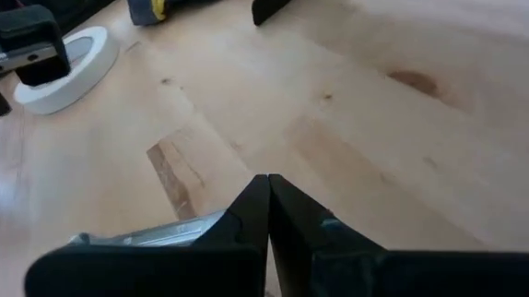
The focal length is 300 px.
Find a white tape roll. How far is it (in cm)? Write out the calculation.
Pixel: (91, 46)
Edges: (30, 110), (108, 34)
Span in the image = √((108 - 30)² + (110 - 34)²) = 109 px
Actual span ≈ 10.5 cm
Depth = focal length · actual span / span in the image = 300 · 10.5 / 109 = 28.9 cm
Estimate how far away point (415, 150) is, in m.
0.128
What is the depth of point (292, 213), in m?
0.073
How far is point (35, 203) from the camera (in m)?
0.209
